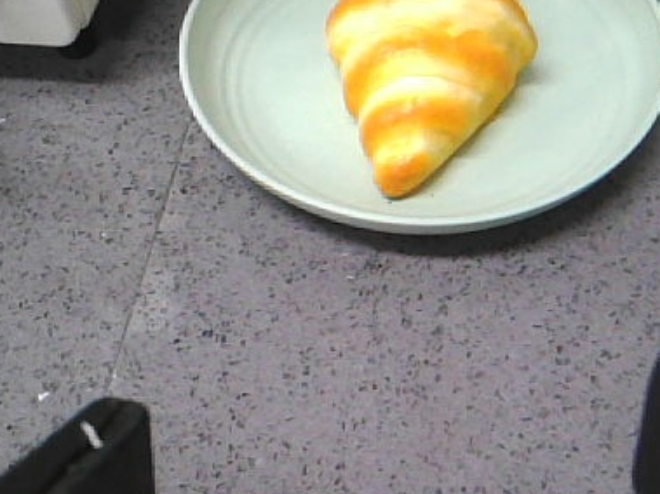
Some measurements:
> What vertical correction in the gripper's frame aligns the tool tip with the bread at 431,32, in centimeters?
The gripper should go 2.4cm up.
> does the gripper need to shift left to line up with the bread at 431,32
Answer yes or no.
no
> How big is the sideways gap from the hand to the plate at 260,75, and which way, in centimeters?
5.3cm to the left, approximately.
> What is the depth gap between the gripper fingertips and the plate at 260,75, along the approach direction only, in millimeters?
266mm from the fingertips.
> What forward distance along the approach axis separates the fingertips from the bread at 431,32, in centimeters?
Looks like 22.8cm.
